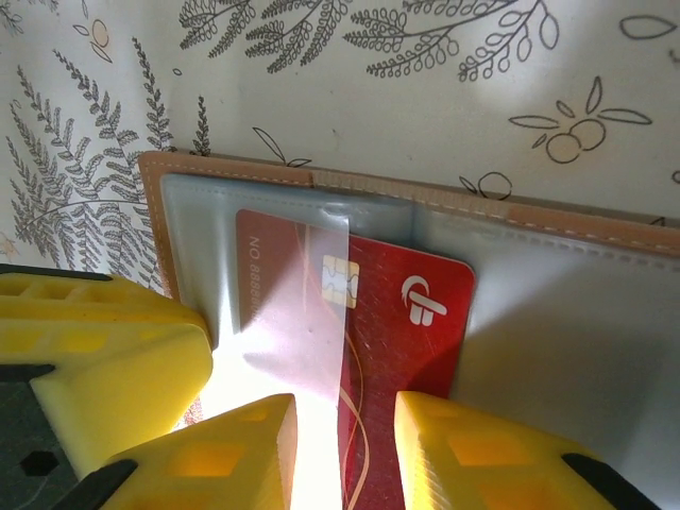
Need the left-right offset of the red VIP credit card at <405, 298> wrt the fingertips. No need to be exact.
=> Right: 1 cm
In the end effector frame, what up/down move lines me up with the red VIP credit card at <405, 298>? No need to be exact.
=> Up: 3 cm
